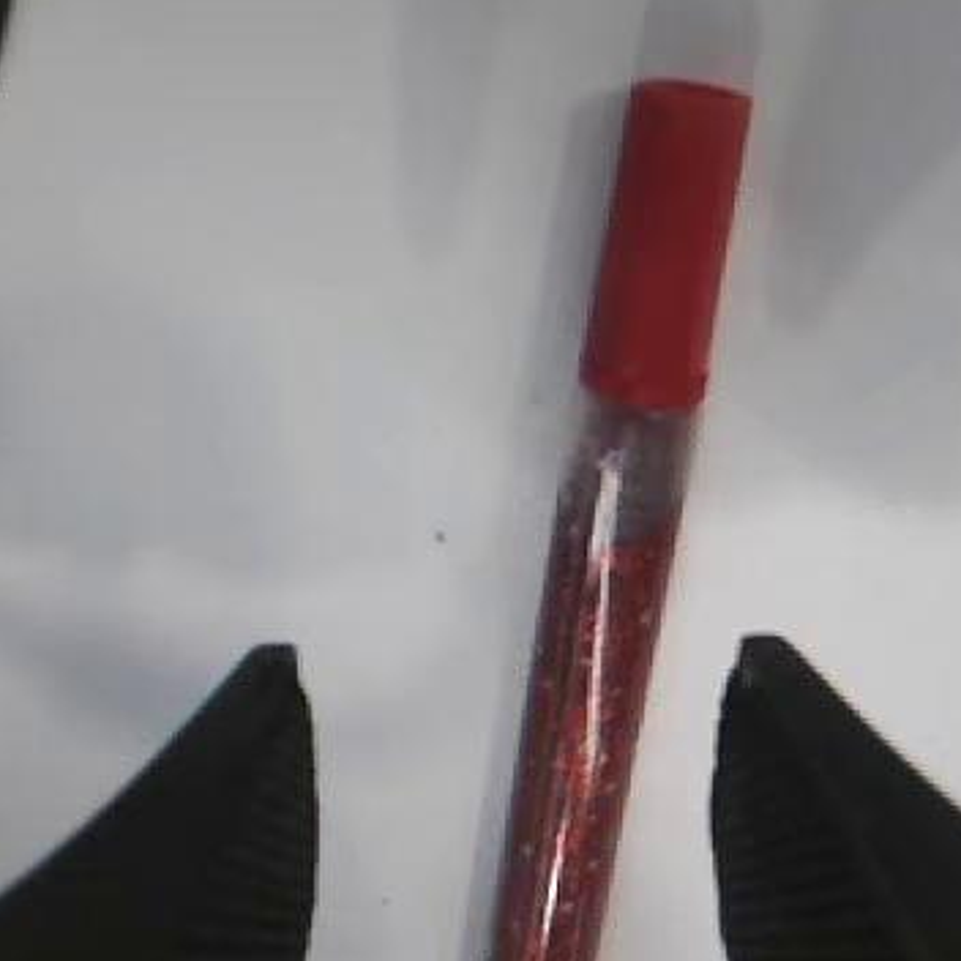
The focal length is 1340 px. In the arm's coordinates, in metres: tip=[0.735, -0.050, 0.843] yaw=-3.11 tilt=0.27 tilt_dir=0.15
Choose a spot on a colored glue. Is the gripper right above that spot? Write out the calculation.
Colored glue: at (626, 610)
Where the gripper would land: (579, 497)
Error right in the picture ≈ 0.006 m
Error up in the picture ≈ -0.012 m
Picture right, in the arm's axes = (cos(yaw), sin(yaw)) = (cos(-3.11), sin(-3.11)) = (-1.000, -0.032)
Picture up, in the arm's axes = (-sin(yaw), cos(yaw)) = (0.032, -1.000)
Move = error right · picture right + error up · picture up = 0.006 · (-1.000, -0.032) + (-0.012) · (0.032, -1.000) = (-0.006, 0.012) m
Goal = tip + move = (0.735, -0.050) + (-0.006, 0.012) = (0.729, -0.038) m
Length of the move = √((-0.006)² + 0.012²) = 0.013 m
Lined up (within 0.02 m)? 0.013 < 0.02, so yes
